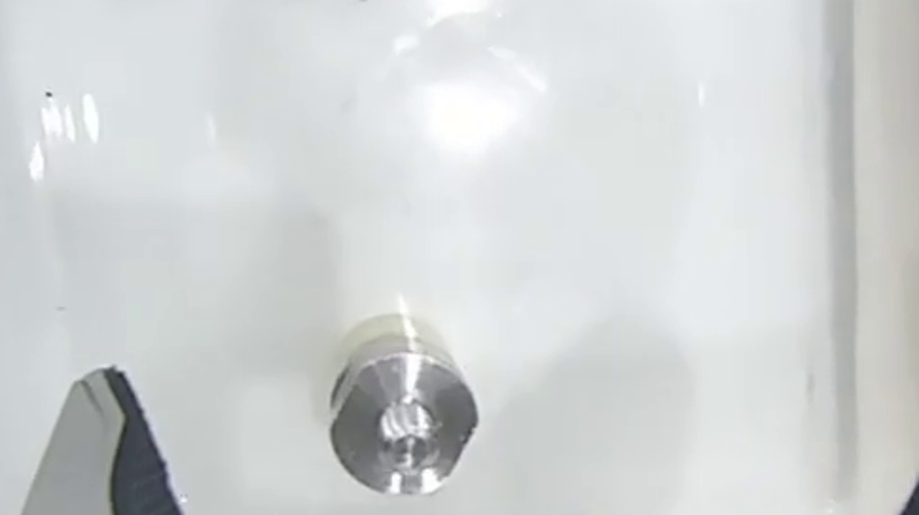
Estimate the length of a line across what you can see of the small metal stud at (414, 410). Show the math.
Physical span ≈ 2.5 cm
Edges: (334, 383), (474, 430)
Span in the image = √((474 − 334)² + (430 − 383)²) = 148 px
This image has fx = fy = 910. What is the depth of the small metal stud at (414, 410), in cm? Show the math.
Depth = focal length × physical span ÷ span in the image = 910 × 2.5 ÷ 148 = 15.4 cm
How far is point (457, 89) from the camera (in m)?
0.187
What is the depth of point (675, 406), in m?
0.208
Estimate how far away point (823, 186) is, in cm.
20.5
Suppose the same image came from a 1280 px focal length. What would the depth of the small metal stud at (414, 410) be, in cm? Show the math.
Depth = focal length × physical span ÷ span in the image = 1280 × 2.5 ÷ 148 = 21.6 cm
